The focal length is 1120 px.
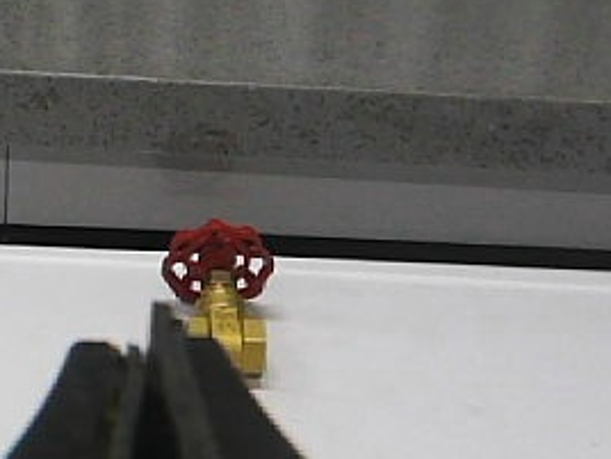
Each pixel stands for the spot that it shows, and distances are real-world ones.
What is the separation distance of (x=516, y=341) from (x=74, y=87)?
243 mm

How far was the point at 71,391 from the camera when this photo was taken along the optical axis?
0.108 meters

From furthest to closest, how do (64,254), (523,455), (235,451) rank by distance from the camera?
1. (64,254)
2. (523,455)
3. (235,451)

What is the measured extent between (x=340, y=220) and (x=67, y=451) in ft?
1.686

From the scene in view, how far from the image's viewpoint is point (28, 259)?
1.848 ft

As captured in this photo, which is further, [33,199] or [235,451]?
[33,199]

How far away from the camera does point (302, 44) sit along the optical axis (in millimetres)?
620

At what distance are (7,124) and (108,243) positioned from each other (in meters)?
0.090

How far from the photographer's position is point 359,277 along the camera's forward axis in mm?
589

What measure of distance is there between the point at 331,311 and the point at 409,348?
0.043m

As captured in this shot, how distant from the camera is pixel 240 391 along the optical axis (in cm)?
11.0

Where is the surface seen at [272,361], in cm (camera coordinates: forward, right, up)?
(50.7, -1.5, -5.9)

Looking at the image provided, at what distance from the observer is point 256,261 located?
1.886 feet

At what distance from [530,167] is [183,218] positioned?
0.179 m

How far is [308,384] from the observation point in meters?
0.494

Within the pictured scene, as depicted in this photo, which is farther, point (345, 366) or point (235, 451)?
point (345, 366)

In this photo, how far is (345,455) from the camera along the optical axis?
0.454 meters

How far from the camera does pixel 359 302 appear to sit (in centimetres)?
56.7

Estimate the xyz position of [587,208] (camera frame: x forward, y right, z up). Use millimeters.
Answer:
(618, 146, 12)

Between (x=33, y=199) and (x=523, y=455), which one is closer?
(x=523, y=455)

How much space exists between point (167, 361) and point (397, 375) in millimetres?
398

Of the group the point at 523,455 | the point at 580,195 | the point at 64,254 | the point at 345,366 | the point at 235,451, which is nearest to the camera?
the point at 235,451

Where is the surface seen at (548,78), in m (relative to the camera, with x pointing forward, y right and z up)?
(0.602, 0.124, 0.079)
